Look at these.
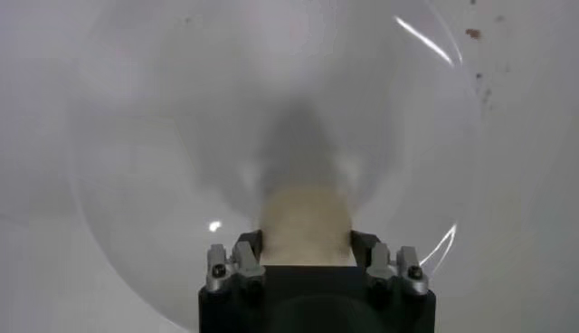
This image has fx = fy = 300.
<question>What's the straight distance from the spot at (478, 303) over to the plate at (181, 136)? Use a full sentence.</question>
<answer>Measured in 3D, the distance from the spot at (478, 303) to the plate at (181, 136) is 309mm.</answer>
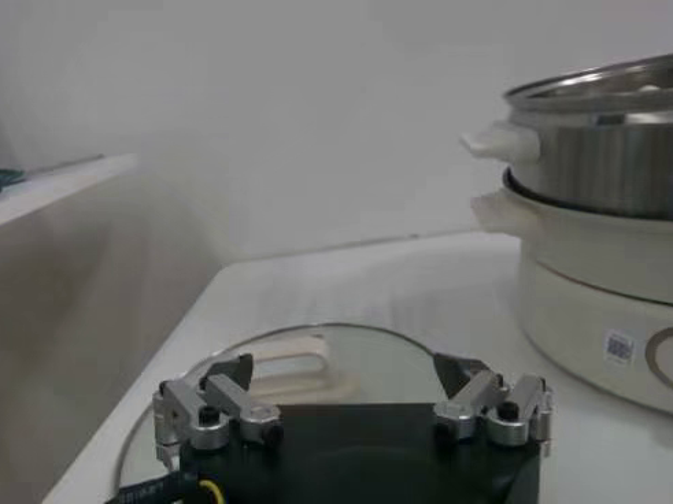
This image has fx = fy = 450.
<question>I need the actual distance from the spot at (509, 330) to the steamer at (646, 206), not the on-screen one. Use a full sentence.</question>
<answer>The Euclidean distance from the spot at (509, 330) to the steamer at (646, 206) measures 204mm.</answer>
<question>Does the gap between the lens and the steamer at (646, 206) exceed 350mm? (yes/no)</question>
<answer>No</answer>
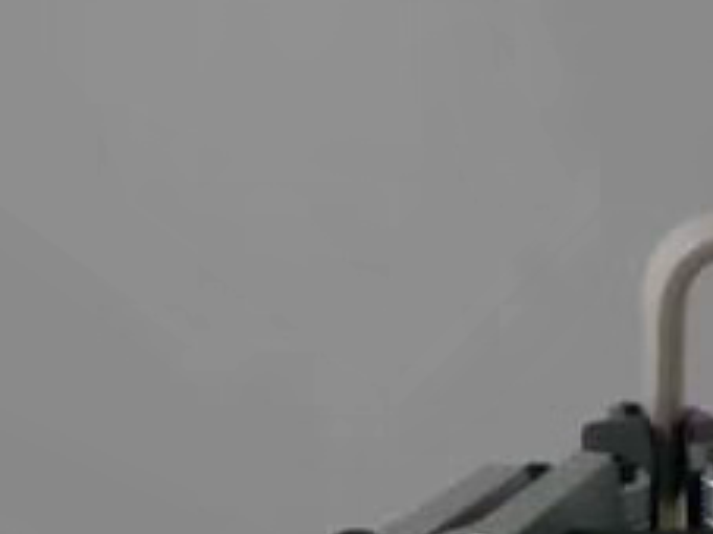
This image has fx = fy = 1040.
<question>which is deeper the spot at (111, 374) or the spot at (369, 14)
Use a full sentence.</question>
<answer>Of the two, the spot at (111, 374) and the spot at (369, 14), the farther is the spot at (111, 374).</answer>
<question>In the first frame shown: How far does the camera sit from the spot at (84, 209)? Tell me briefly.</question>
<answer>From the lens, the spot at (84, 209) is about 217mm away.</answer>
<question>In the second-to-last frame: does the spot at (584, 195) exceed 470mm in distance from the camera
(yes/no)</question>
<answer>No</answer>
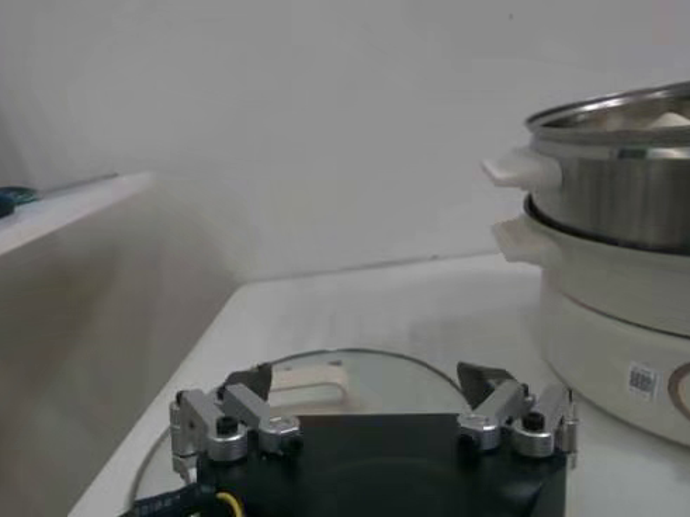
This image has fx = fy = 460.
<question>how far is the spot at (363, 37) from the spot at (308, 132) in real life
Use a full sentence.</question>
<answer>Between the spot at (308, 132) and the spot at (363, 37), the distance is 149mm.</answer>
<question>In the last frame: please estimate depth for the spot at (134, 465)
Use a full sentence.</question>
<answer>In camera coordinates, the spot at (134, 465) has a depth of 387mm.</answer>
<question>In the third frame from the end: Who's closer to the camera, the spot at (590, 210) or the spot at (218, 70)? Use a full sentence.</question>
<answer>For the spot at (590, 210) versus the spot at (218, 70), closer to the camera is the spot at (590, 210).</answer>
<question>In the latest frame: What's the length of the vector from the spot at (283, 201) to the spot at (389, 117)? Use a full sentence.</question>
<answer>A straight line from the spot at (283, 201) to the spot at (389, 117) would be 203mm long.</answer>
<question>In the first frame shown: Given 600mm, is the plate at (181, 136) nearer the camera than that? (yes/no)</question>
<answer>Yes</answer>
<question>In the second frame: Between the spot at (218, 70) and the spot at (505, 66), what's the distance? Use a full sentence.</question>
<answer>The Euclidean distance from the spot at (218, 70) to the spot at (505, 66) measures 407mm.</answer>
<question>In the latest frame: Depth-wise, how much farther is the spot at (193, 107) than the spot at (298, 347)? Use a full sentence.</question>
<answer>The extra depth of the spot at (193, 107) over the spot at (298, 347) is 149mm.</answer>
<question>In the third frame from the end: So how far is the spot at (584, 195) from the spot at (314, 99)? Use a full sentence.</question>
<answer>The distance of the spot at (584, 195) from the spot at (314, 99) is about 449mm.</answer>
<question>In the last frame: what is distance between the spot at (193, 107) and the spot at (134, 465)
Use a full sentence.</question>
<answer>Going straight from the spot at (193, 107) to the spot at (134, 465) covers 497mm.</answer>
